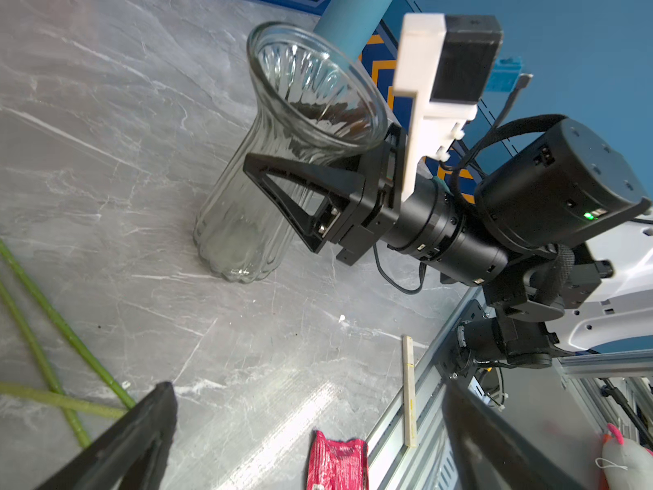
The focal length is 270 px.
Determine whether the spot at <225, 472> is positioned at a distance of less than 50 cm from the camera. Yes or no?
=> Yes
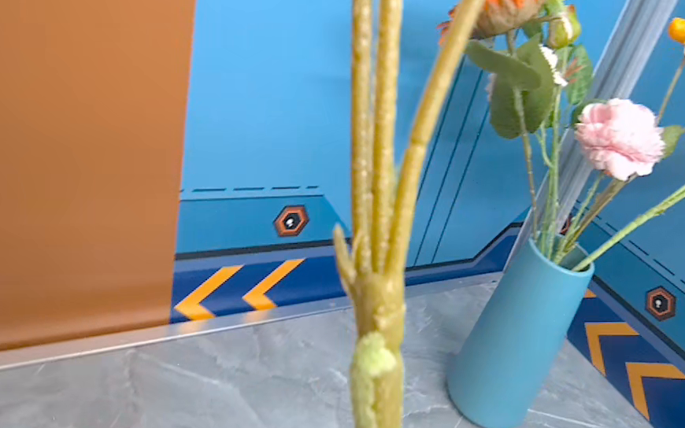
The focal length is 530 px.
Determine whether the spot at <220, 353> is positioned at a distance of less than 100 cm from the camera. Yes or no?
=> Yes
